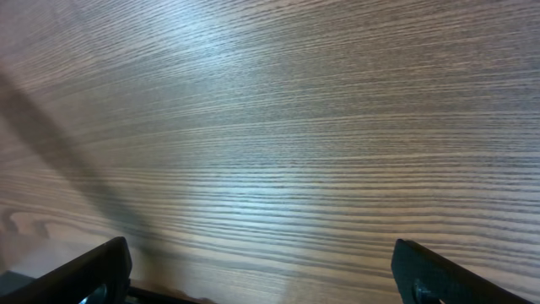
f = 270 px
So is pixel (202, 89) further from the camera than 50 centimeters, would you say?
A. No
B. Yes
A
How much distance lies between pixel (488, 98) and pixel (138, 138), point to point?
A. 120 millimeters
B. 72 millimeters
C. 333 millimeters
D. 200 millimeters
C
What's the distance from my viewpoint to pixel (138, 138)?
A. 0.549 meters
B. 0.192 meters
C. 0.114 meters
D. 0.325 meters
D
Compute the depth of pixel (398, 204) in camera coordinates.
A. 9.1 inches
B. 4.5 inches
A
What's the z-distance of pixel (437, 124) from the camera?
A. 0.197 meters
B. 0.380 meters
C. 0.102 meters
A
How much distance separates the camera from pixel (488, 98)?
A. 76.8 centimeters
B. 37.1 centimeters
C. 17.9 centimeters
C
